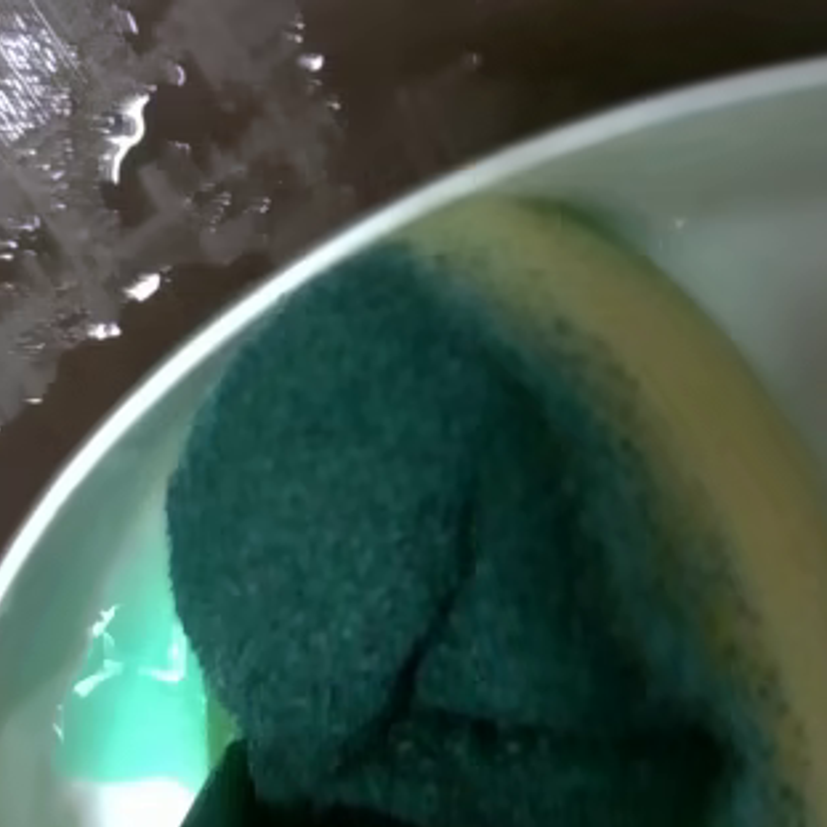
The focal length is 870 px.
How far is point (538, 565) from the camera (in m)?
0.078
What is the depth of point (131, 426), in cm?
9.4
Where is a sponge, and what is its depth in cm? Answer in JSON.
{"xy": [522, 612], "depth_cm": 7.8}
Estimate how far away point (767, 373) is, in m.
0.084
